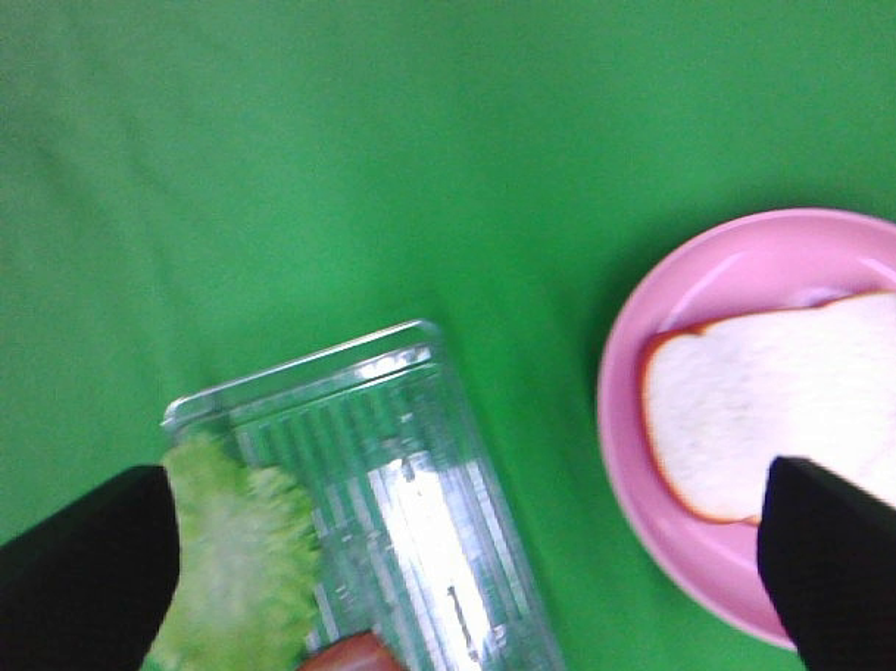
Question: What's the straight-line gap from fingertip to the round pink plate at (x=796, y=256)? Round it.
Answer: 30 centimetres.

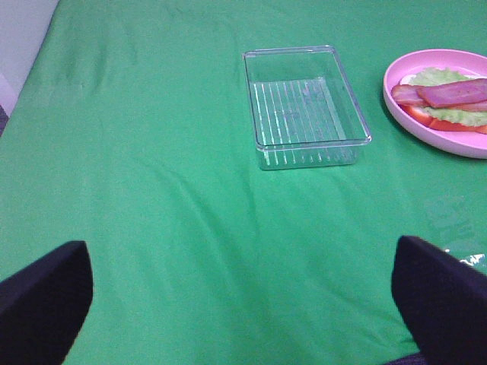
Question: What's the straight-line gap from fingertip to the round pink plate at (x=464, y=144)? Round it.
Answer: 42 centimetres.

